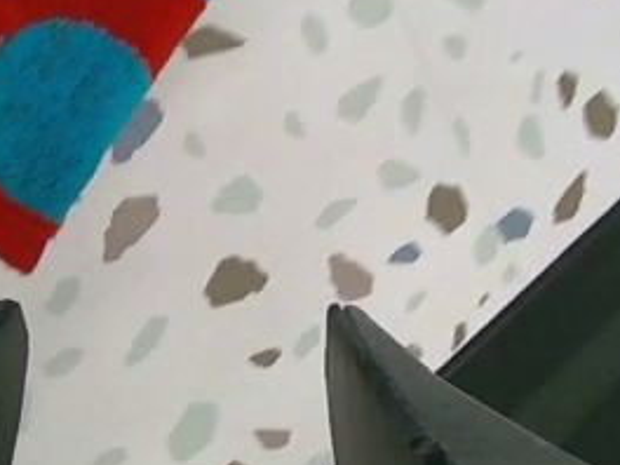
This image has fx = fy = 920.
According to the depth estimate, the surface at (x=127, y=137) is 23.4 cm from the camera.
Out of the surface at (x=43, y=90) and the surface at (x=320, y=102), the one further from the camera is the surface at (x=320, y=102).
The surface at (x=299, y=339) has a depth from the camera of 28.5 cm.
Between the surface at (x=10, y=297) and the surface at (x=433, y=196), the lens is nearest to the surface at (x=10, y=297).
